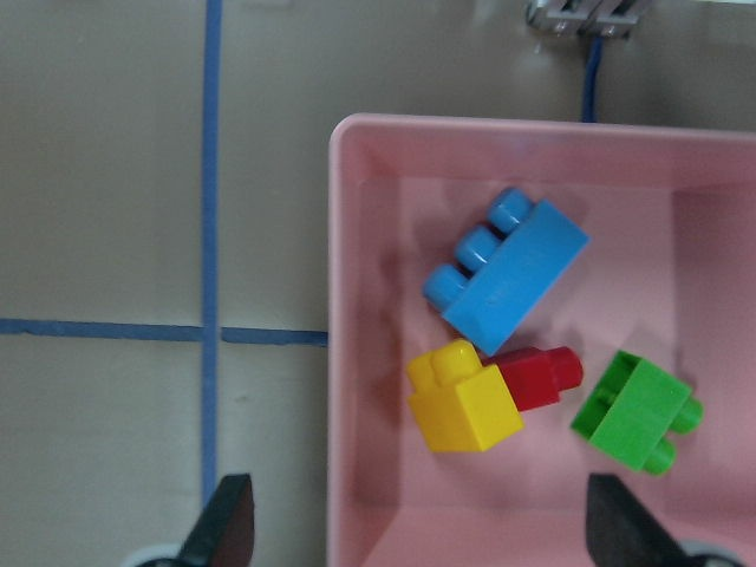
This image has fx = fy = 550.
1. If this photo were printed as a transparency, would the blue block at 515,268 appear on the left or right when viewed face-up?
right
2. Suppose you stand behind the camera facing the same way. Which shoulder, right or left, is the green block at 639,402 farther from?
left
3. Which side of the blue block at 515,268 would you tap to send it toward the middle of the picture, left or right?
right
